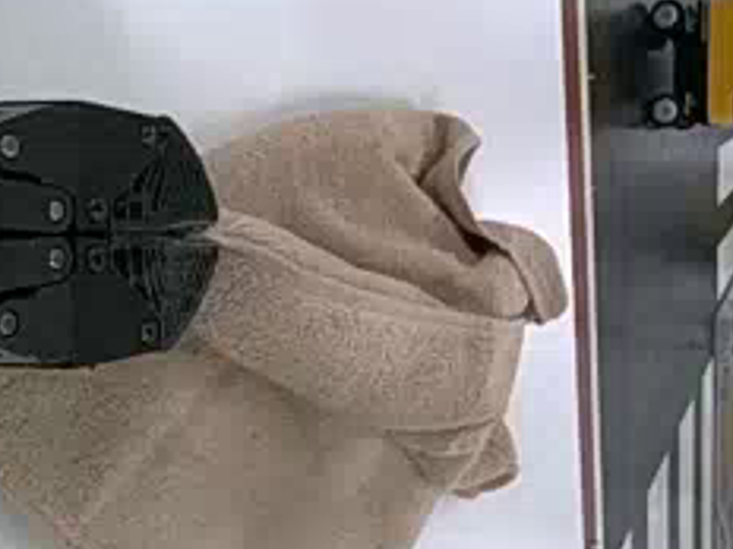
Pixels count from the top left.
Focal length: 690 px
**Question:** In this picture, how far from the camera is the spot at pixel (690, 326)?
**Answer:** 5.14 m

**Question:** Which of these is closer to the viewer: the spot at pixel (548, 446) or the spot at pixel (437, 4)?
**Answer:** the spot at pixel (437, 4)

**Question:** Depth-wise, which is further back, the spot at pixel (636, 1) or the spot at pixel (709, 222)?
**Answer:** the spot at pixel (709, 222)

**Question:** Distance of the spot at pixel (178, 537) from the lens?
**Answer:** 0.30 m

